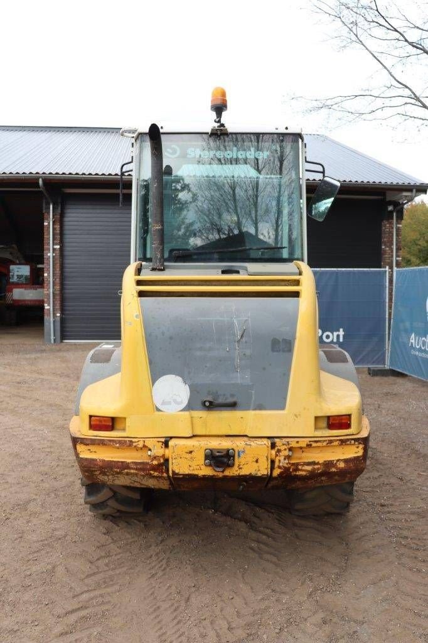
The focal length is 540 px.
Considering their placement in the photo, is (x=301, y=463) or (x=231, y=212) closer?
(x=301, y=463)

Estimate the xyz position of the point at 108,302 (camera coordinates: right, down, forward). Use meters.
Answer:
(-3.02, -0.53, 15.55)

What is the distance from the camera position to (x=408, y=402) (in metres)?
8.34

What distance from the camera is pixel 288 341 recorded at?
3.36 m

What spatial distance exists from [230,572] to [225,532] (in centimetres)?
53

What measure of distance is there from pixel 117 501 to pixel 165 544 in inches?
18.6

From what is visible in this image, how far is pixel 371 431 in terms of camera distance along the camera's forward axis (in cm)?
675

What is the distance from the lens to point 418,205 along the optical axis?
49.0 meters

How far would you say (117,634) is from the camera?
2.87 m

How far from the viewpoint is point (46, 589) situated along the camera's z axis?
10.8 ft

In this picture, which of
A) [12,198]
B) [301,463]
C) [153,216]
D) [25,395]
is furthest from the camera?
[12,198]

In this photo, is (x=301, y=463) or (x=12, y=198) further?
(x=12, y=198)

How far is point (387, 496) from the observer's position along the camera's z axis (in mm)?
4707

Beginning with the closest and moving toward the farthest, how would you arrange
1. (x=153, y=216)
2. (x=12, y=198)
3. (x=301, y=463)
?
(x=301, y=463) < (x=153, y=216) < (x=12, y=198)

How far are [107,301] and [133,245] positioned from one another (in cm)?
1131

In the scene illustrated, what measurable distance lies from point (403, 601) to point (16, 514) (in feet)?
9.60

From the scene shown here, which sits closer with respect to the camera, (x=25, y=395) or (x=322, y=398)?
(x=322, y=398)

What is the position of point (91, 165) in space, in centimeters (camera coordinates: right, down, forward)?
(-347, -443, 1547)

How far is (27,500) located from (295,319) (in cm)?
287

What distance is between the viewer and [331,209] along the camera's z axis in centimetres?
1591

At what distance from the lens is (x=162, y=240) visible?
3982 mm

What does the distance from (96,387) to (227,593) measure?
1498mm

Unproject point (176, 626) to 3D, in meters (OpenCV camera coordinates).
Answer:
(-0.20, 1.64, 2.93)
